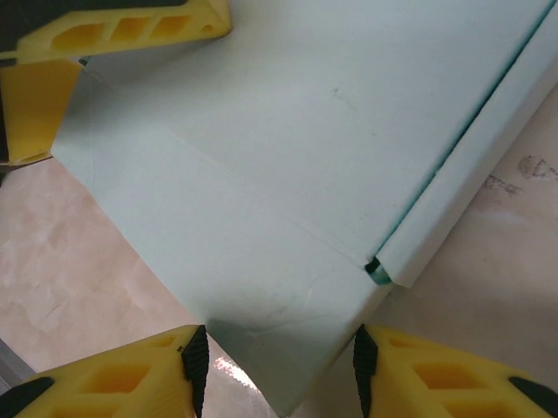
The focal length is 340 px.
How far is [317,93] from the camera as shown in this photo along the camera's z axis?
90 millimetres

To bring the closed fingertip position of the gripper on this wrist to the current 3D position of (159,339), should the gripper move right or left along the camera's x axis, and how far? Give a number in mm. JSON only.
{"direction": "left", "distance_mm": 29}

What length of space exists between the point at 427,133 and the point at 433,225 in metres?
0.021

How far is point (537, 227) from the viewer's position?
93mm

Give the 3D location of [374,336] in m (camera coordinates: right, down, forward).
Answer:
(0.022, 0.029, 0.081)

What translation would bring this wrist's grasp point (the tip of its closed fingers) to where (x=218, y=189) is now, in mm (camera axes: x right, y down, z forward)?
(-18, -42, 5)

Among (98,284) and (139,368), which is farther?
(98,284)

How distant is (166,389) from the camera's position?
0.210 feet

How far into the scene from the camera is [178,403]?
0.231 ft

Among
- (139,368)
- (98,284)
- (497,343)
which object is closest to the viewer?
(139,368)

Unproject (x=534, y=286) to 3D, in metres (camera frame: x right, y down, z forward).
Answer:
(0.068, 0.020, 0.090)

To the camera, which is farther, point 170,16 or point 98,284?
point 98,284

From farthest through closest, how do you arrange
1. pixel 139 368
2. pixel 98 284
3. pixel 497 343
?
pixel 98 284 > pixel 497 343 > pixel 139 368

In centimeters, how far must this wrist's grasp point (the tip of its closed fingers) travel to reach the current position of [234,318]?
1.5

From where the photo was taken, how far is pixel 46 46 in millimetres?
65

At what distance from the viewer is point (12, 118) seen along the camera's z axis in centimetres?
14.3

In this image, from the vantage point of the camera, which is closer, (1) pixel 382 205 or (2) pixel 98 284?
(1) pixel 382 205

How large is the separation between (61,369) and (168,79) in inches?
3.50

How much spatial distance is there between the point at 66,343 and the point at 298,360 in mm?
137

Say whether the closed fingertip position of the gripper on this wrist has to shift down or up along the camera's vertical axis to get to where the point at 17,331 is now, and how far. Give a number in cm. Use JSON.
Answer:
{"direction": "down", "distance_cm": 2.9}

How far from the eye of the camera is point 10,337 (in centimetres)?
18.6

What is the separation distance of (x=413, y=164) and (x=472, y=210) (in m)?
0.037

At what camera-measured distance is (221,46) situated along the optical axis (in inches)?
4.04

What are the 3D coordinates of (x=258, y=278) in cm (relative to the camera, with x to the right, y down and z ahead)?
(-0.6, 1.8, 9.3)

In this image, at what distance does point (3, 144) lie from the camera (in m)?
0.141

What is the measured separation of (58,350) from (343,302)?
15.7 centimetres

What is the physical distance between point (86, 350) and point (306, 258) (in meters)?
0.131
